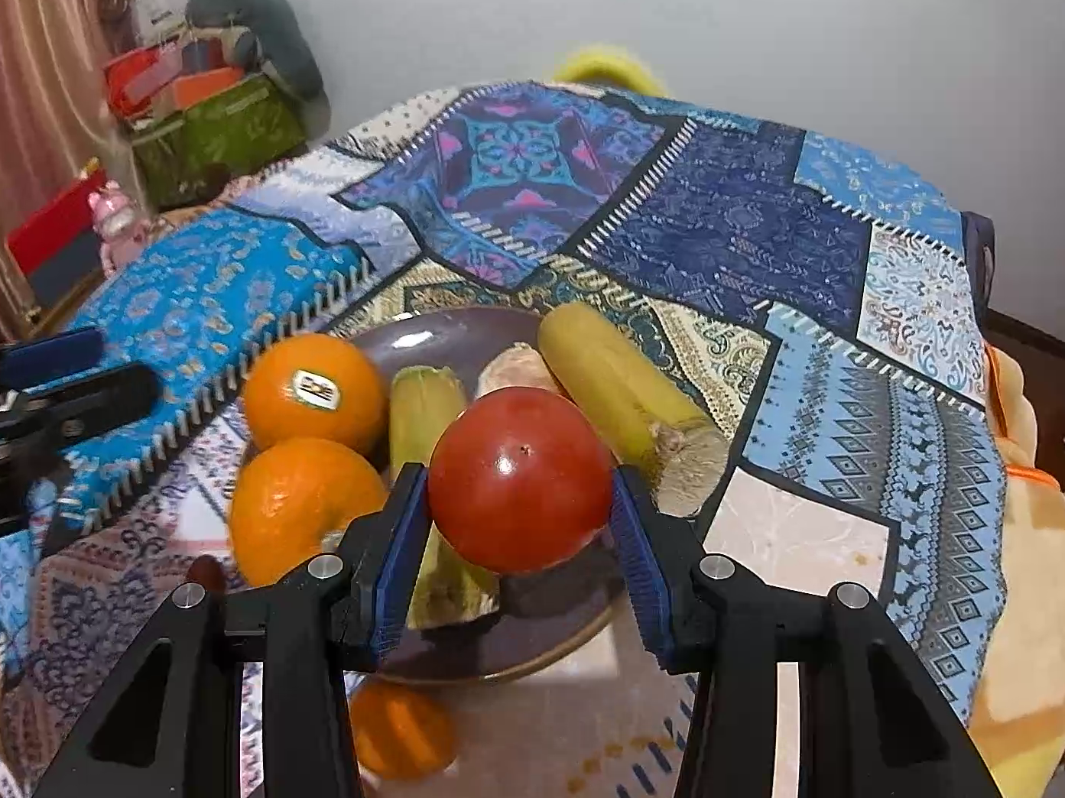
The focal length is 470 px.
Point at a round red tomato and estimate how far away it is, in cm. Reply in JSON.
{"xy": [519, 475], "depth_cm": 10.2}
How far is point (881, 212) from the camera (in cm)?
31.2
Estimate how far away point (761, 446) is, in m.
0.212
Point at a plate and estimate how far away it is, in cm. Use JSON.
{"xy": [557, 610], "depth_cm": 14.9}
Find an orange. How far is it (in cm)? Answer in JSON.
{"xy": [298, 492], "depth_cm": 13.7}
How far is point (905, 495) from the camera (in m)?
0.174
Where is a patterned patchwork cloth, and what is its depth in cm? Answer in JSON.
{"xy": [790, 275], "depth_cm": 29.8}
